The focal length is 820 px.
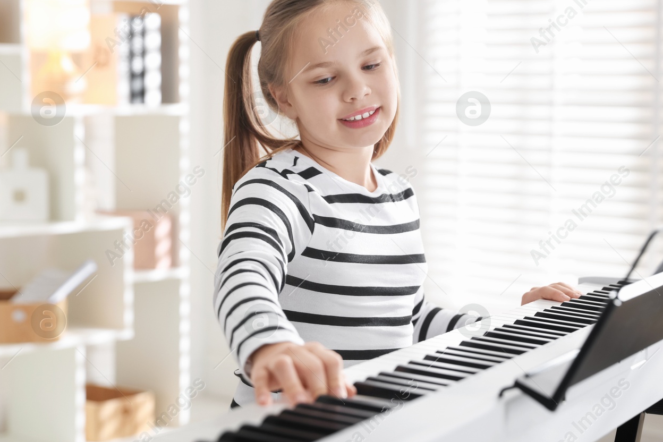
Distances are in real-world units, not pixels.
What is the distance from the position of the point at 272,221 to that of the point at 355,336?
24 centimetres

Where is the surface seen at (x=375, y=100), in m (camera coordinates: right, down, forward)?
(0.07, -0.18, 1.20)

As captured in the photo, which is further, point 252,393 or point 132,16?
point 132,16

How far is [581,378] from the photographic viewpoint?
2.35ft

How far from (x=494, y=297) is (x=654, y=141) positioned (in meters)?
0.72

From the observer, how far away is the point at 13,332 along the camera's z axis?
7.93 ft

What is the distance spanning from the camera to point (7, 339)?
241 cm

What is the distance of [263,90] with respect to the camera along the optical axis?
1.34 meters

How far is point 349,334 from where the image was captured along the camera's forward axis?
1154mm

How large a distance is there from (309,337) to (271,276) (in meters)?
0.27

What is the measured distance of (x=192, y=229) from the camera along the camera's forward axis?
3.15m

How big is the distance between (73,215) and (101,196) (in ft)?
1.42

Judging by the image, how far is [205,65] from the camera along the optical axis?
310 centimetres

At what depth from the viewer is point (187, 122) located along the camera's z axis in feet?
9.98

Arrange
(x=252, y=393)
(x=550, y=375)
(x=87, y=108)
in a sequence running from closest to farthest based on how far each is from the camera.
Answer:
1. (x=550, y=375)
2. (x=252, y=393)
3. (x=87, y=108)

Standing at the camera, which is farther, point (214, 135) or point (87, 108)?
point (214, 135)

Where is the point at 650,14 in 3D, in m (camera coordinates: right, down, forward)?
(0.94, -0.61, 2.37)

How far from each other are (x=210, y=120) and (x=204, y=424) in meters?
2.56

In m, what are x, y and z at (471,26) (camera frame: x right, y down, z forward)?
(0.47, -0.65, 2.72)

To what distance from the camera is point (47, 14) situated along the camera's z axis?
2.46 metres

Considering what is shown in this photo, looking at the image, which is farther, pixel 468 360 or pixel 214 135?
pixel 214 135

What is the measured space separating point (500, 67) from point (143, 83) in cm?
117

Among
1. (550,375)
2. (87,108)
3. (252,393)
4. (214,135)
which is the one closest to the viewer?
(550,375)
